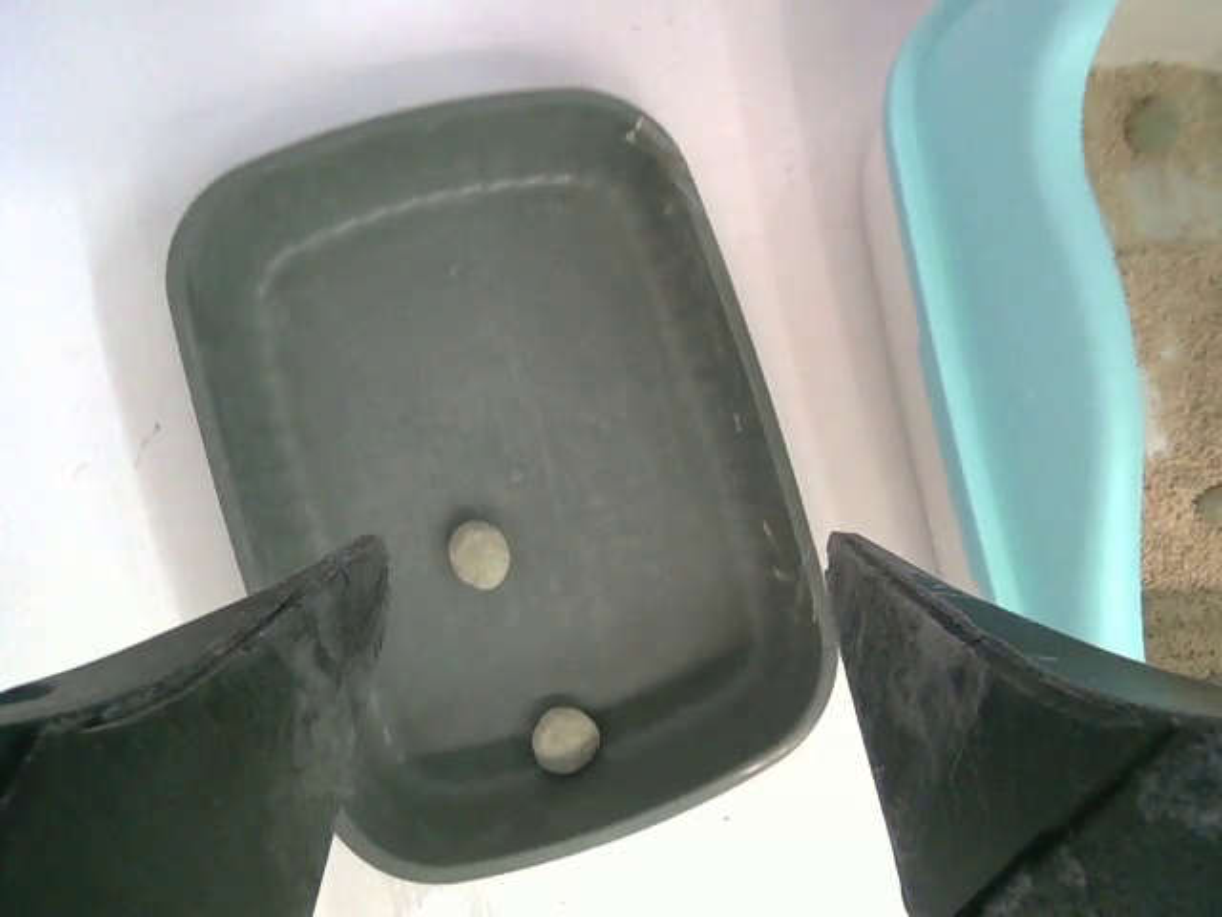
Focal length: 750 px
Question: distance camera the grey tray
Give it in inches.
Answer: 16.1 inches.

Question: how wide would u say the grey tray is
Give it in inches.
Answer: 10.1 inches.

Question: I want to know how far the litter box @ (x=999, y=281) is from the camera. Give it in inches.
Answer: 12.7 inches.

